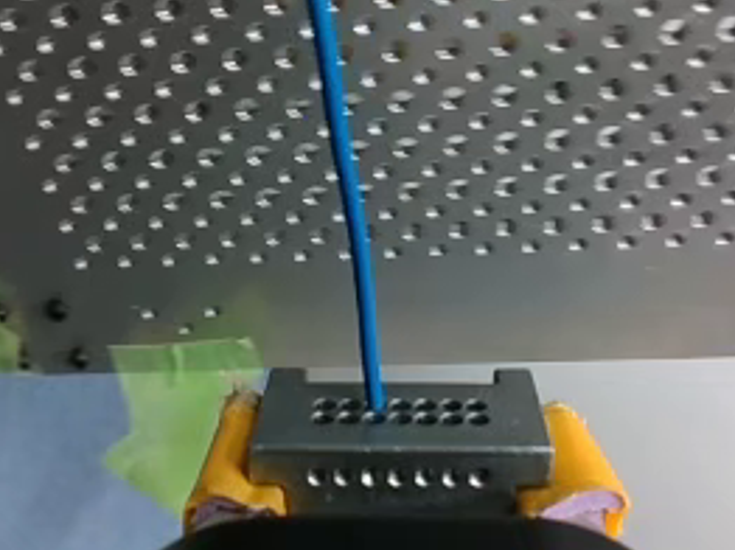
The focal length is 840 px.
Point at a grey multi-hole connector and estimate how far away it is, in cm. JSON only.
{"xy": [433, 455], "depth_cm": 12.4}
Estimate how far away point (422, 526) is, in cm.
9.3
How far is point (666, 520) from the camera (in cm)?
71.4
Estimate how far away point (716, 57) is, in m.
0.308
